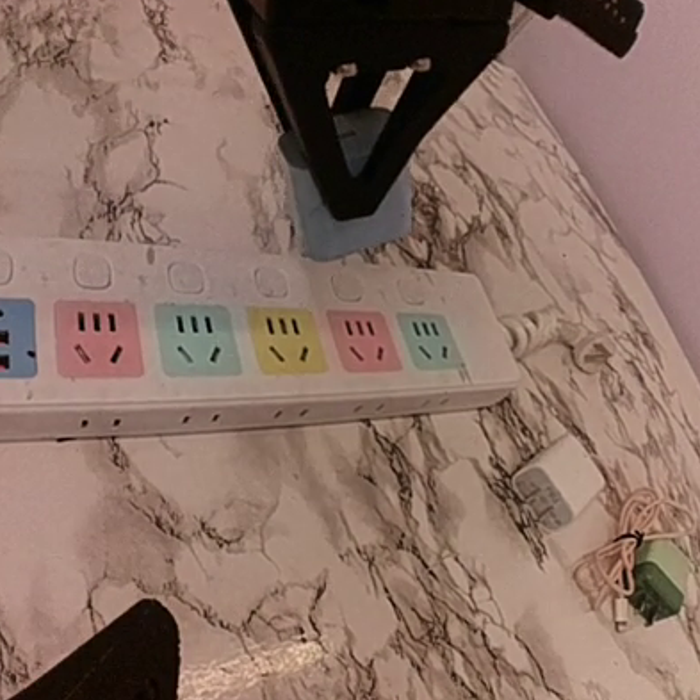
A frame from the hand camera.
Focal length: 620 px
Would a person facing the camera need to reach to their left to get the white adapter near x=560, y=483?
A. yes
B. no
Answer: A.
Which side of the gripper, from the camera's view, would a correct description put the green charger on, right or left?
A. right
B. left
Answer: A.
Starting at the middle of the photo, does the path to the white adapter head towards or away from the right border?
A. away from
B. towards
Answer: B.
